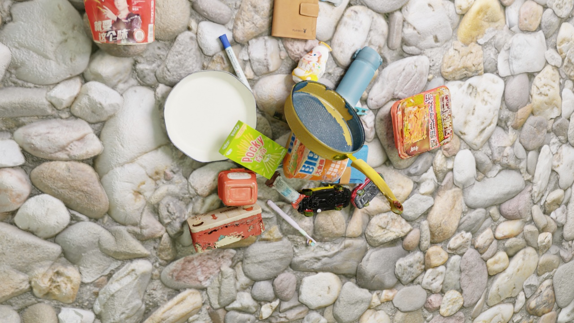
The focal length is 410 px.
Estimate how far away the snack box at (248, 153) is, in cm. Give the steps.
Endpoints: (228, 135), (278, 166)
True size ≈ 13.4 cm
Size in pixels = √((278 − 228)² + (166 − 135)²) = 59 px
Depth = focal length × true size ÷ size in pixels = 410 × 13.4 ÷ 59 = 93.1 cm
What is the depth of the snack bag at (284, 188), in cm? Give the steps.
Endpoints: (271, 177), (300, 201)
True size ≈ 9.5 cm
Size in pixels = √((300 − 271)² + (201 − 177)²) = 38 px
Depth = focal length × true size ÷ size in pixels = 410 × 9.5 ÷ 38 = 102.5 cm
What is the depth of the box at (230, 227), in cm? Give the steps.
Endpoints: (190, 235), (261, 215)
True size ≈ 17.3 cm
Size in pixels = √((261 − 190)² + (235 − 215)²) = 74 px
Depth = focal length × true size ÷ size in pixels = 410 × 17.3 ÷ 74 = 95.9 cm
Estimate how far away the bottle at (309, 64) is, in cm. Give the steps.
Endpoints: (323, 42), (296, 82)
True size ≈ 11.3 cm
Size in pixels = √((323 − 296)² + (82 − 42)²) = 48 px
Depth = focal length × true size ÷ size in pixels = 410 × 11.3 ÷ 48 = 96.5 cm
